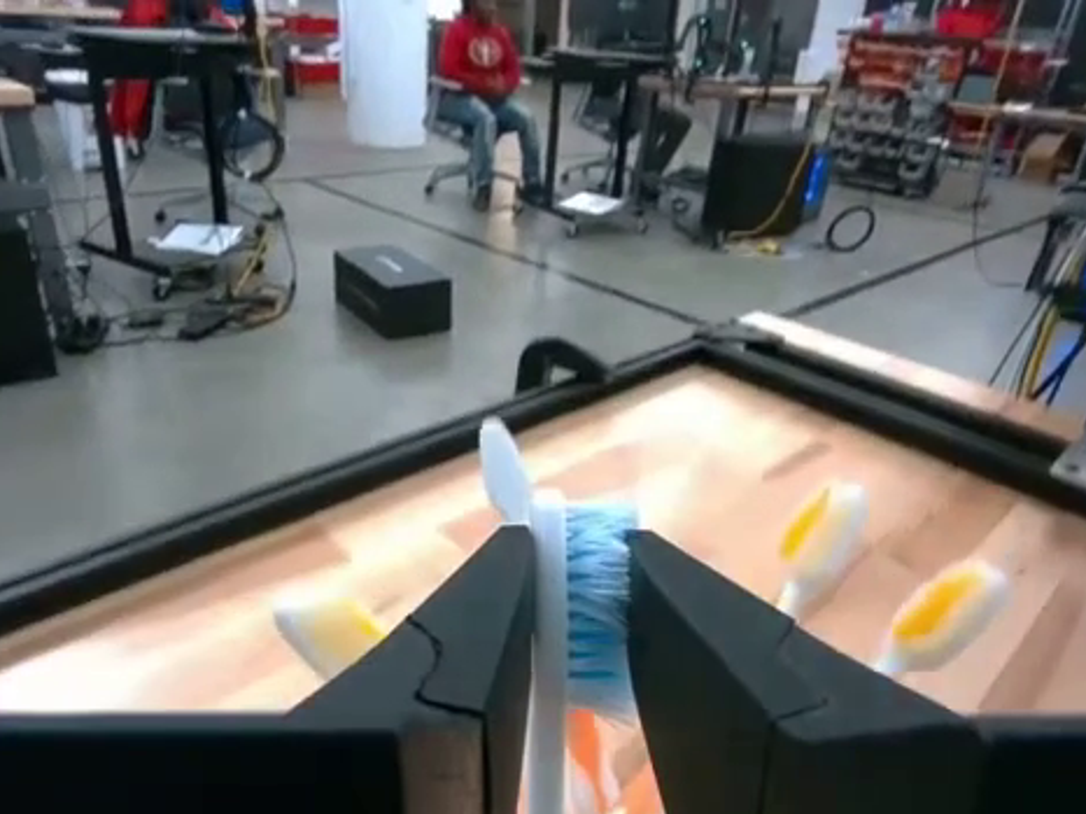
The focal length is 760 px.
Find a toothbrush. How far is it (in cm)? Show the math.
Pixel: (819, 544)
Endpoints: (785, 537), (850, 560)
Size in the image = √((850 - 785)² + (560 - 537)²) = 69 px
Physical size ≈ 3.7 cm
Distance from the camera = focal length · physical size / size in the image = 760 · 3.7 / 69 = 40.8 cm
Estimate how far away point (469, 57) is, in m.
4.456
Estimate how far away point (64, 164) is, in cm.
405.9
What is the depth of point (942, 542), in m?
0.457
